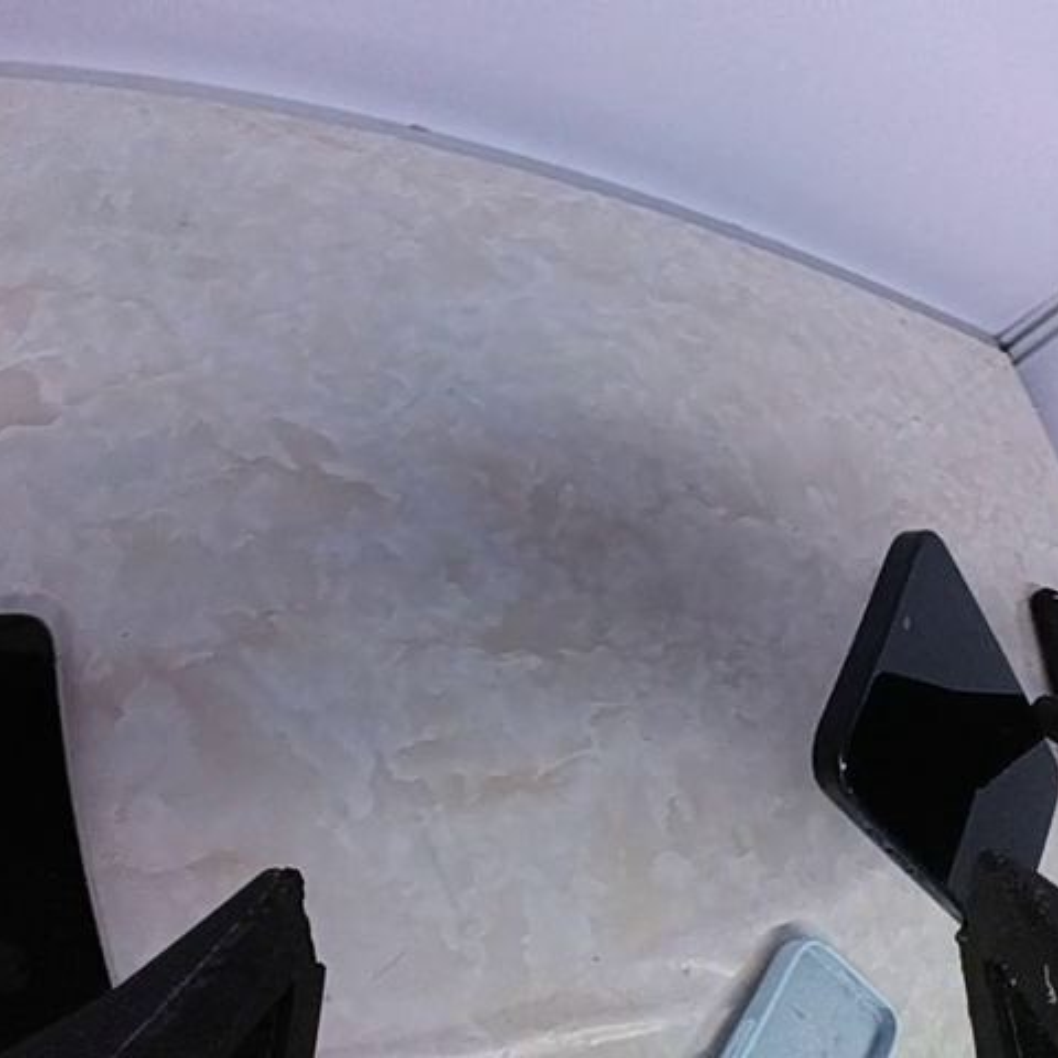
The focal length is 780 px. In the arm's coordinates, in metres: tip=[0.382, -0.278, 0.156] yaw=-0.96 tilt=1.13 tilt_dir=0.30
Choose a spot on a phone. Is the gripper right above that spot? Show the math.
Phone: pixel (931, 750)
Spot straight below the gripper: (368, 939)
Offset right in the picture ~ 0.103 m
Offset up in the picture ~ 0.041 m
Picture right, in the arm's axes = (cos(yaw), sin(yaw)) = (cos(-0.96), sin(-0.96)) = (0.574, -0.819)
Picture up, in the arm's axes = (-sin(yaw), cos(yaw)) = (0.819, 0.574)
Move = offset right * picture right + offset up * picture up = 0.103 * (0.574, -0.819) + 0.041 * (0.819, 0.574) = (0.093, -0.061) m
New position = tip + move = (0.382, -0.278) + (0.093, -0.061) = (0.475, -0.339) m
Length of the move = sqrt(0.093**2 + (-0.061)**2) = 0.111 m
Lined up (within 0.02 m)? 0.111 >= 0.02, so no
